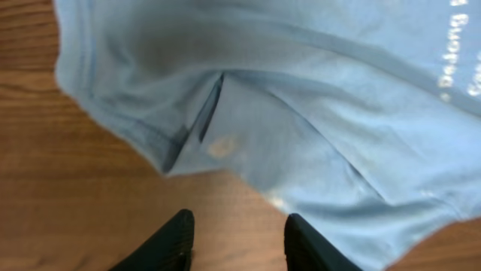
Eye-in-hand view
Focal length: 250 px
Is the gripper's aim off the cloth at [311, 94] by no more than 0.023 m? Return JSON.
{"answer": false}

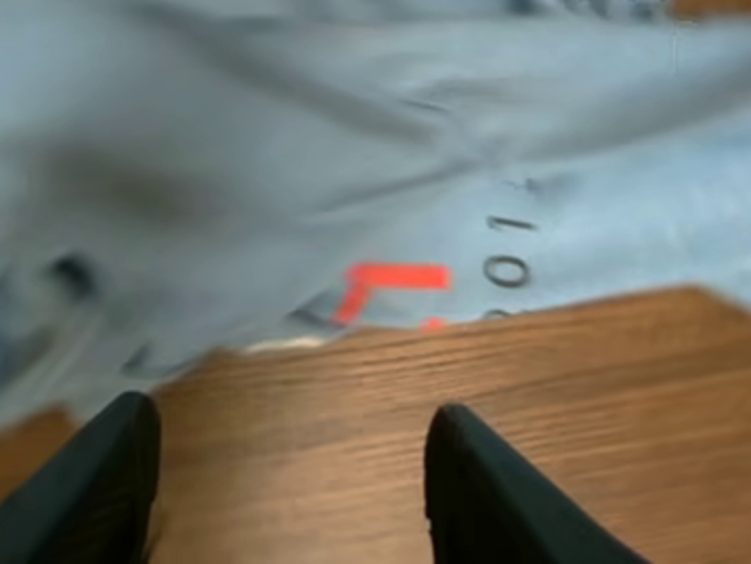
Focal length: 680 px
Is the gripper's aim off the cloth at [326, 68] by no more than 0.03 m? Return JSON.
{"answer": true}

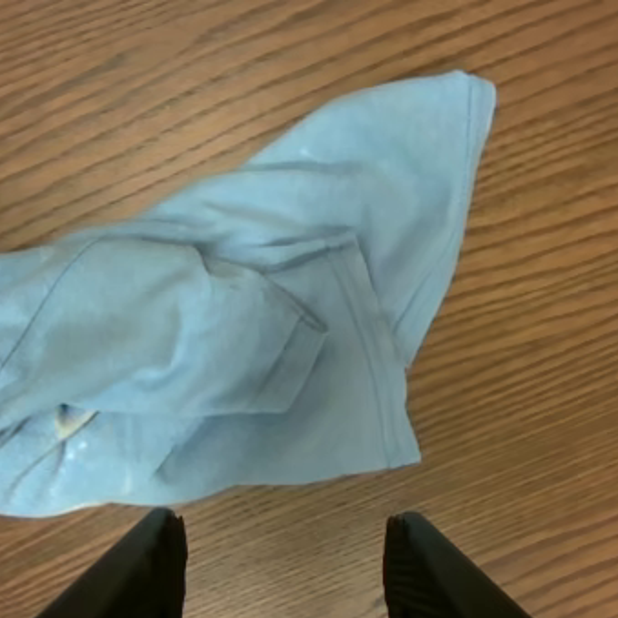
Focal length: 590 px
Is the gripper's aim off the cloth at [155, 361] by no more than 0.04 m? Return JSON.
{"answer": false}

